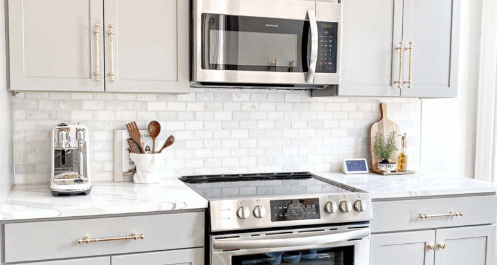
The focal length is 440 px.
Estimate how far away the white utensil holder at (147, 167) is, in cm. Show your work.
Opposite edges: (129, 157), (162, 157)
Real size ~ 17.6 cm
Size in the image = 162 - 129 = 33 px
Depth = focal length * real size / size in the image = 440 * 17.6 / 33 = 234.7 cm
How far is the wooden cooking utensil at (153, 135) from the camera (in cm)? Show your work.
Opposite edges: (154, 120), (154, 153)
Real size ~ 18.5 cm
Size in the image = 153 - 120 = 33 px
Depth = focal length * real size / size in the image = 440 * 18.5 / 33 = 246.7 cm
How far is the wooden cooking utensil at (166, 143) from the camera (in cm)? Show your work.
Opposite edges: (173, 136), (158, 153)
Real size ~ 13.0 cm
Size in the image = sqrt((173 - 158)**2 + (153 - 136)**2) = 23 px
Depth = focal length * real size / size in the image = 440 * 13.0 / 23 = 248.7 cm
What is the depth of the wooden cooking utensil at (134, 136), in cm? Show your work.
Opposite edges: (129, 122), (143, 153)
Real size ~ 19.1 cm
Size in the image = sqrt((143 - 129)**2 + (153 - 122)**2) = 34 px
Depth = focal length * real size / size in the image = 440 * 19.1 / 34 = 247.2 cm
